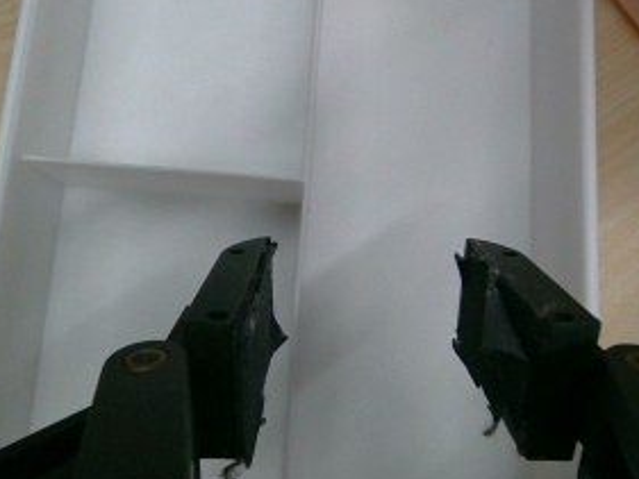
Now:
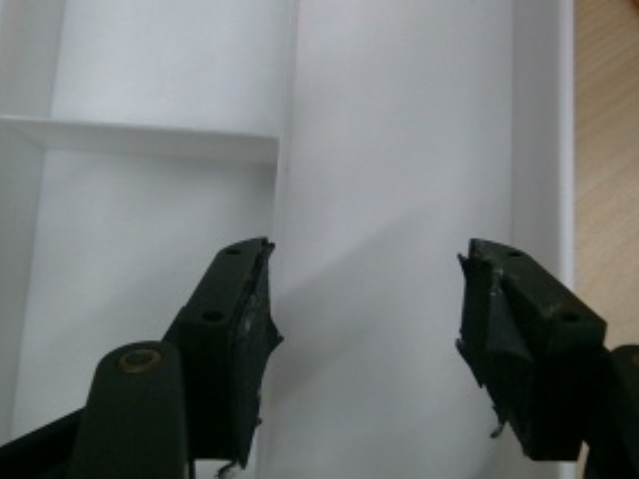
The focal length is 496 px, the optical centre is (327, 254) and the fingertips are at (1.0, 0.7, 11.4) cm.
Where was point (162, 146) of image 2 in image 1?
[179, 185]
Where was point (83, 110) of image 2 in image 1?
[101, 151]
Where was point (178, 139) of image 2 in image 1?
[198, 180]
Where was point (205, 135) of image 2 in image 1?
[227, 177]
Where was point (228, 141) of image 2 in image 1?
[245, 181]
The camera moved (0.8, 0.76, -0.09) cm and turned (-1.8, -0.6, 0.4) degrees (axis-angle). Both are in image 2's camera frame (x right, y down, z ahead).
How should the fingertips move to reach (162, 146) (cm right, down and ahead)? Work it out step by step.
Same point in image 1: (179, 185)
Lens distortion: small
Without the rotation = (179, 185) rotated by (1.8, 0.6, -0.4) degrees = (183, 170)
Disparity in y = 170 - 146 = 24 px
Pixels from centre = 170 - 254 = -84 px
Depth = (focal length * move down - pixels from centre * move ahead) / disparity = (496 * 0.76 - (-84) * (-0.09)) / 24 = (376.96 - 7.56) / 24 = 369.4 / 24 = 15.4 cm
Right of the camera = (x - centre x) * depth / focal length = (162 - 327) * 15.4 / 496 = -5.1 cm
Down from the camera = (y - centre y) * depth / focal length = (146 - 254) * 15.4 / 496 = -3.4 cm
Offset = (right, down, depth) - fingertips = (-5.1, -3.4, 15.4) - (1.0, 0.7, 11.4) = (-6.1, -4.1, 4.0) cm
If I closed now, would that point be between the fingertips? no
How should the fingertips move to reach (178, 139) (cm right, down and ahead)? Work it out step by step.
Same point in image 1: (198, 180)
Lens distortion: small
Without the rotation = (198, 180) rotated by (1.8, 0.6, -0.4) degrees = (202, 165)
Disparity in y = 165 - 139 = 26 px
Pixels from centre = 165 - 254 = -89 px
Depth = (focal length * move down - pixels from centre * move ahead) / disparity = (496 * 0.76 - (-89) * (-0.09)) / 26 = (376.96 - 8.01) / 26 = 368.95 / 26 = 14.2 cm
Right of the camera = (x - centre x) * depth / focal length = (178 - 327) * 14.2 / 496 = -4.3 cm
Down from the camera = (y - centre y) * depth / focal length = (139 - 254) * 14.2 / 496 = -3.3 cm
Offset = (right, down, depth) - fingertips = (-4.3, -3.3, 14.2) - (1.0, 0.7, 11.4) = (-5.3, -4.0, 2.8) cm
If I closed now, would that point be between the fingertips? no
